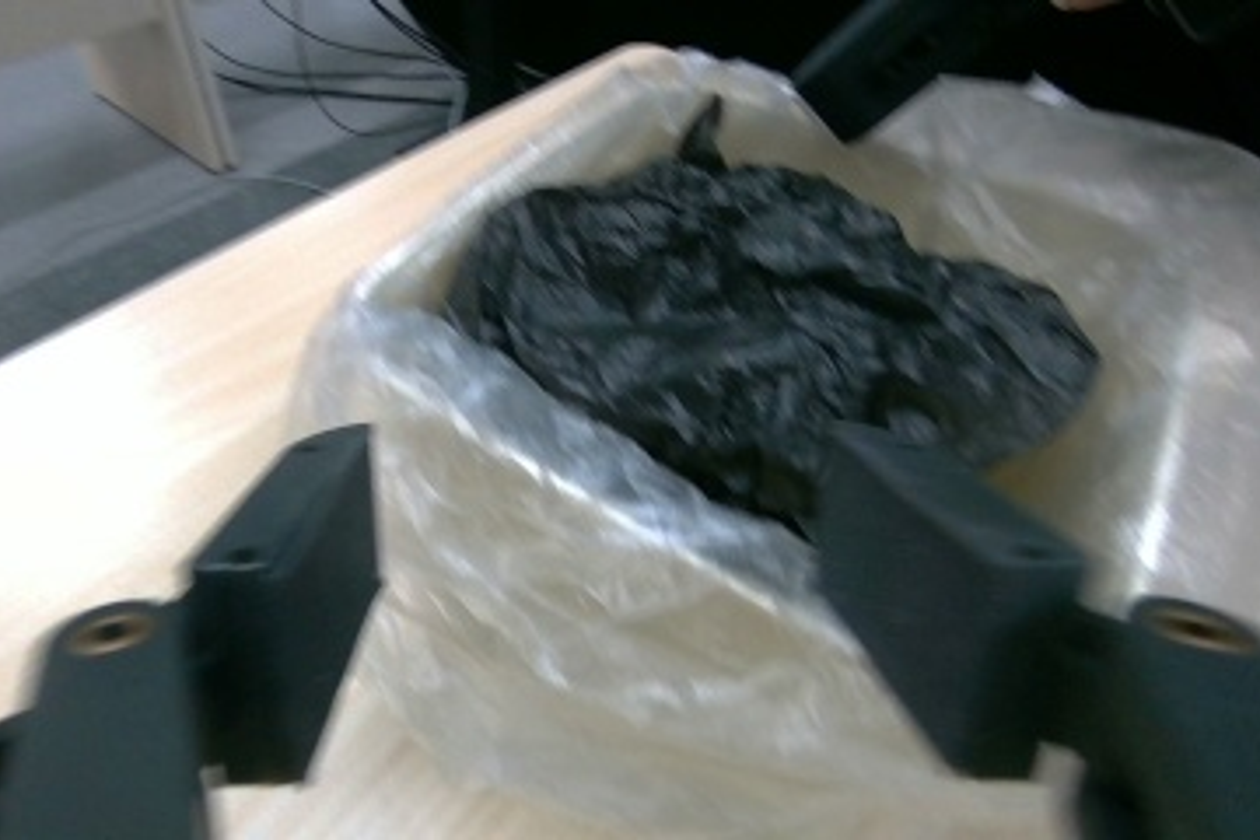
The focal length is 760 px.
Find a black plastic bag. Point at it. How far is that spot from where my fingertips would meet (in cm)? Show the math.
Where the fingertips would meet: pixel (603, 471), depth ≈ 11.4 cm
Black plastic bag: pixel (701, 292), depth ≈ 16.4 cm
Ahead = object depth - fingertip depth = 16.4 - 11.4 = 5.0 cm
Right of the fingertips ≈ 2.5 cm
Down from the fingertips ≈ -3.5 cm
Distance = √(ahead² + right² + down²) = √(5.0² + 2.5² + (-3.5)²) = 6.6 cm
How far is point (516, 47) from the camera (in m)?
1.531
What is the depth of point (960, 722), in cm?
7.2
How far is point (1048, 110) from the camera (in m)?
0.210
